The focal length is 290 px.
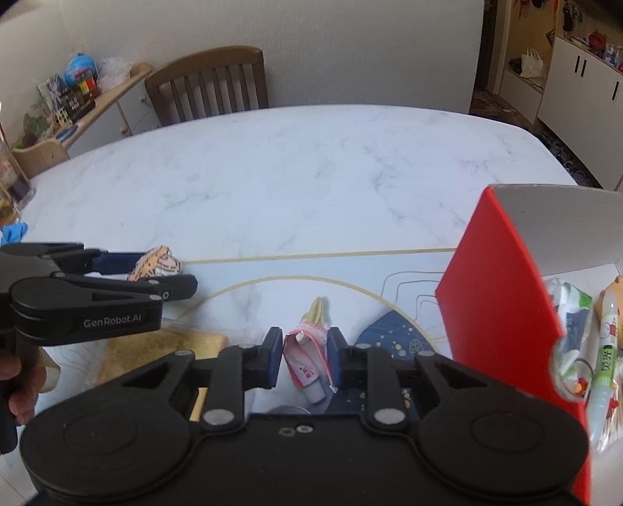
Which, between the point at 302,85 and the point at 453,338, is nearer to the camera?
the point at 453,338

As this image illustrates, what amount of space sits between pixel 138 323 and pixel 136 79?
3.460 feet

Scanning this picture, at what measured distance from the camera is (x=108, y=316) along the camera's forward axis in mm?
113

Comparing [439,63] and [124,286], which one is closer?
[124,286]

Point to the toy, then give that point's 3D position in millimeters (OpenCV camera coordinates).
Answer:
(155,262), at (-120, -3, 209)

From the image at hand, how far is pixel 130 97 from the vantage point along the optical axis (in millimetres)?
720

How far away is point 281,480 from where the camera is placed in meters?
0.041

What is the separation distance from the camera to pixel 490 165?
308 mm

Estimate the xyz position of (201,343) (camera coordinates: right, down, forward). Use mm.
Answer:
(-71, 52, 183)

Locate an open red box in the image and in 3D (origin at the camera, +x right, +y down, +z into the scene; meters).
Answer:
(502, 303), at (0.100, 0.019, 0.122)

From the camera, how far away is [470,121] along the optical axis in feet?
1.234

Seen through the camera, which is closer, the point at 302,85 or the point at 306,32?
the point at 306,32

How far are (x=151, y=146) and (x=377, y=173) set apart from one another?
0.371 meters

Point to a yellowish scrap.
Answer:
(317, 309)

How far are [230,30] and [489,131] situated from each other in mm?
922

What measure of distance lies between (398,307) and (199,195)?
0.807 ft

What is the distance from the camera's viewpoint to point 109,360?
180 millimetres

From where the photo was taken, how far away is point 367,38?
2.596 ft

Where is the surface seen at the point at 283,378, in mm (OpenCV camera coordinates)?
(-16, 77, 189)

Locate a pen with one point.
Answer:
[601, 350]

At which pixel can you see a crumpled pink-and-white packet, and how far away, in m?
(305, 358), 0.147 m

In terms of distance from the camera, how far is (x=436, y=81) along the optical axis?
911 mm
